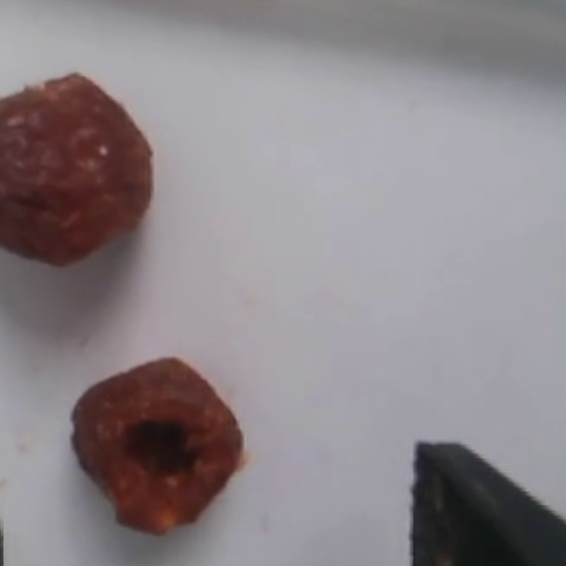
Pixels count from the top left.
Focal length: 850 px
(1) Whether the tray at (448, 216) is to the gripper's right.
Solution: Yes
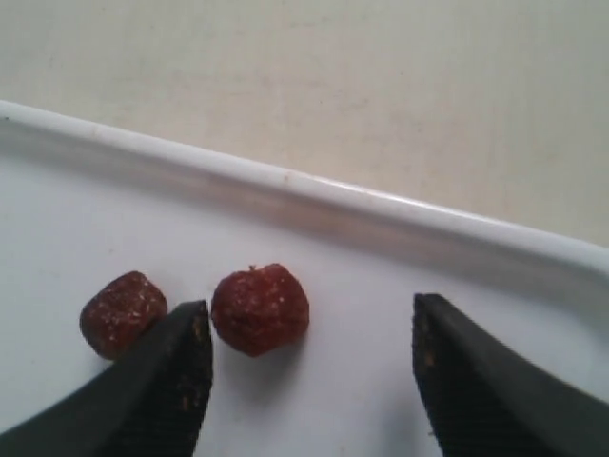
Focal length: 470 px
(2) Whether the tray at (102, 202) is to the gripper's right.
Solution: No
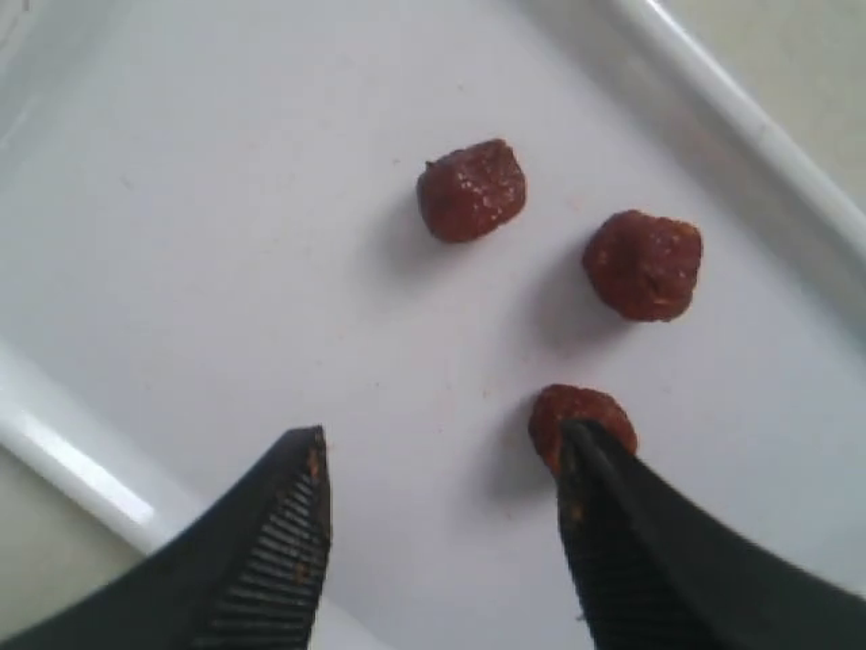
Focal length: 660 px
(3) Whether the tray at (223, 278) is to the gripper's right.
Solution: No
